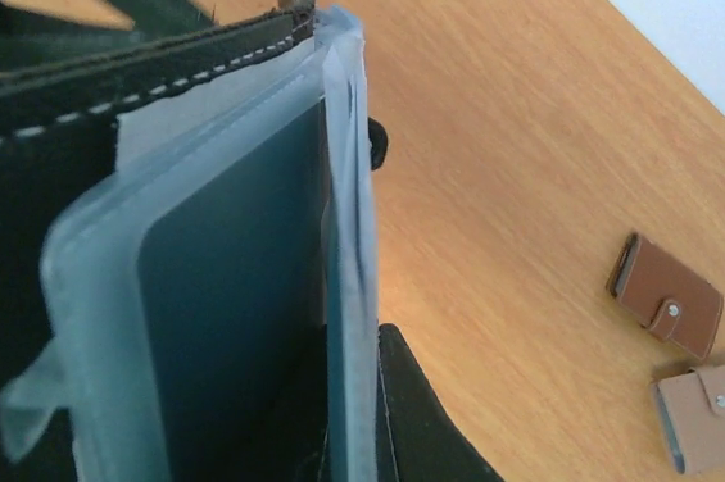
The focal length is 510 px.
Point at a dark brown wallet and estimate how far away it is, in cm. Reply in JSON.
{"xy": [670, 299], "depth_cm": 46.3}
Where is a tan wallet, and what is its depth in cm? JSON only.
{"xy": [712, 408], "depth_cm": 44.1}
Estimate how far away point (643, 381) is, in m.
0.456
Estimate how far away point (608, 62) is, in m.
0.553
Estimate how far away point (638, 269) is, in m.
0.469
